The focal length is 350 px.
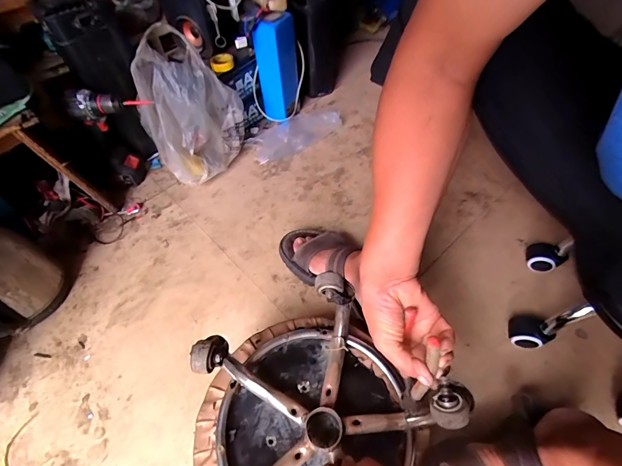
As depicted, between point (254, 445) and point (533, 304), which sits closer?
point (254, 445)

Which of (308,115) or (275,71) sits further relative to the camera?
(308,115)

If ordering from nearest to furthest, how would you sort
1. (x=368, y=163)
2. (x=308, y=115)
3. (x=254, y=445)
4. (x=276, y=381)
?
1. (x=254, y=445)
2. (x=276, y=381)
3. (x=368, y=163)
4. (x=308, y=115)

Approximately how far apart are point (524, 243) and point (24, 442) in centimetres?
100.1

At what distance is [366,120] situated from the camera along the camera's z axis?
41.74 inches

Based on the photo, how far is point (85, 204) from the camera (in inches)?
32.16

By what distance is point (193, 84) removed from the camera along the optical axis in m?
0.768

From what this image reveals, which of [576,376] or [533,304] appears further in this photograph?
[533,304]

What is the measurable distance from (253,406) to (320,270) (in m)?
0.254

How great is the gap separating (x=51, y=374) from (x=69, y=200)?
37.6cm

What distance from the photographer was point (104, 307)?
0.702 metres

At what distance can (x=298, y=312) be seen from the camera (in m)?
0.681

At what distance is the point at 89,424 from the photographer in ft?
1.902

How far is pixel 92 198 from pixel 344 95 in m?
0.795

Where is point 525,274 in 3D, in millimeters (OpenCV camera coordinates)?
(436, 84, 709)

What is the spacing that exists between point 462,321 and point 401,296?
318mm

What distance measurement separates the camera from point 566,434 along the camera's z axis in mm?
442

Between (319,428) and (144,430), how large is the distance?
294 mm

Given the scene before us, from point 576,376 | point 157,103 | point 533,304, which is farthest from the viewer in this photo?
point 157,103

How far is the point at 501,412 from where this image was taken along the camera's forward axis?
557 mm

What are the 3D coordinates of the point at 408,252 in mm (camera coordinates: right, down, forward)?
(109, 21, 391)

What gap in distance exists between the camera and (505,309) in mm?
671

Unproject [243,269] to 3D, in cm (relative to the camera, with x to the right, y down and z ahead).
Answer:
(-14.5, 7.9, 74.5)
